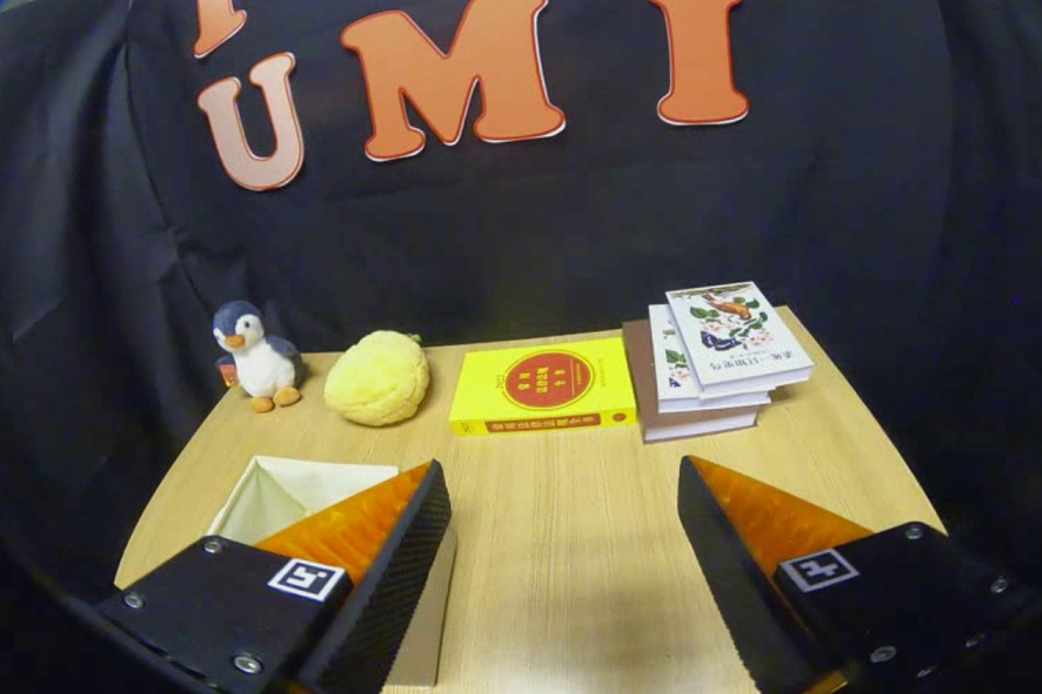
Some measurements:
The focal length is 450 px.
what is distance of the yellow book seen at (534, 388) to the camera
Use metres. 0.647 metres
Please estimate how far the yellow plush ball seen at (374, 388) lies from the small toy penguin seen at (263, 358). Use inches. 11.1 inches
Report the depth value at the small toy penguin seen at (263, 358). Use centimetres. 69.5 centimetres
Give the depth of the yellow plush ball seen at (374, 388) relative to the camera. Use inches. 24.1 inches
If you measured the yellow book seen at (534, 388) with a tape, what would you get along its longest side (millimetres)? 260 millimetres
